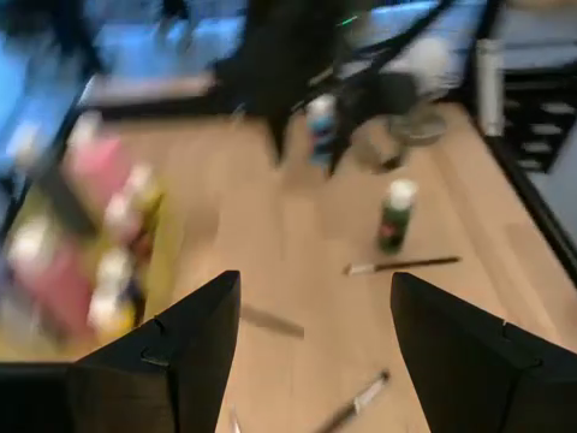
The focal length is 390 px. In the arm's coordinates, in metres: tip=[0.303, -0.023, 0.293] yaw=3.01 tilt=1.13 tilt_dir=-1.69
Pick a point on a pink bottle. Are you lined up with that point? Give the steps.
Pink bottle: at (43, 257)
Going straight down, the gripper lands: below the image
Offset right in the image ≈ -0.215 m
Offset up in the image ≈ 0.145 m
Image right, in the arm's axes = (cos(yaw), sin(yaw)) = (cos(3.01), sin(3.01)) = (-0.991, 0.131)
Image up, in the arm's axes = (-sin(yaw), cos(yaw)) = (-0.131, -0.991)
Move = offset right × image right + offset up × image up = -0.215 × (-0.991, 0.131) + 0.145 × (-0.131, -0.991) = (0.194, -0.172) m
New position = tip + move = (0.303, -0.023) + (0.194, -0.172) = (0.497, -0.195) m
Length of the move = √(0.194² + (-0.172)²) = 0.259 m
Lined up (within 0.02 m)? 0.259 ≥ 0.02, so no
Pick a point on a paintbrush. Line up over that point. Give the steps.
Paintbrush: at (354, 270)
Going straight down, the gripper lands: below the image
Offset right in the image ≈ 0.070 m
Offset up in the image ≈ 0.230 m
Image right, in the arm's axes = (cos(yaw), sin(yaw)) = (cos(3.01), sin(3.01)) = (-0.991, 0.131)
Image up, in the arm's axes = (-sin(yaw), cos(yaw)) = (-0.131, -0.991)
Move = offset right × image right + offset up × image up = 0.070 × (-0.991, 0.131) + 0.230 × (-0.131, -0.991) = (-0.100, -0.219) m
New position = tip + move = (0.303, -0.023) + (-0.100, -0.219) = (0.203, -0.242) m
Length of the move = √((-0.100)² + (-0.219)²) = 0.241 m
Lined up to begin with (within 0.02 m)? 0.241 ≥ 0.02, so no
